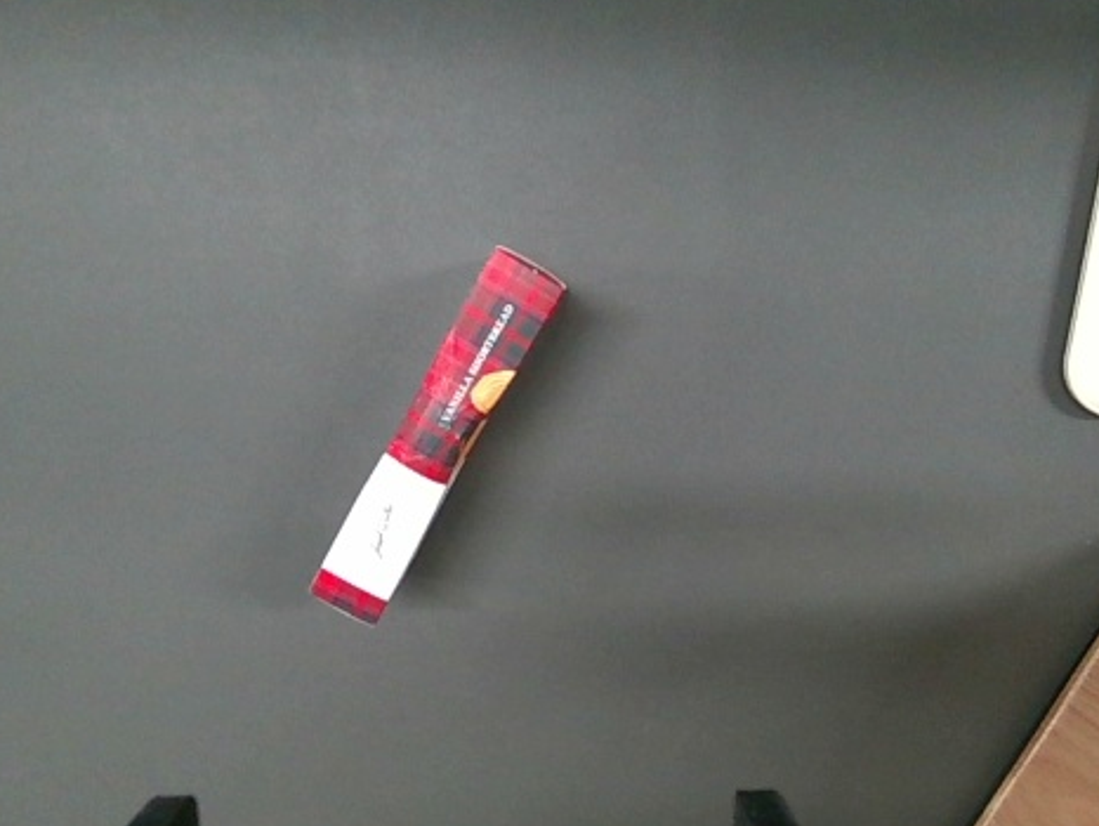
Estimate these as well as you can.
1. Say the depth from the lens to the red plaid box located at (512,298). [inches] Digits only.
17.6
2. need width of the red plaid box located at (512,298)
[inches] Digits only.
1.5
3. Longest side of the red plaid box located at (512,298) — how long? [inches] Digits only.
8.5
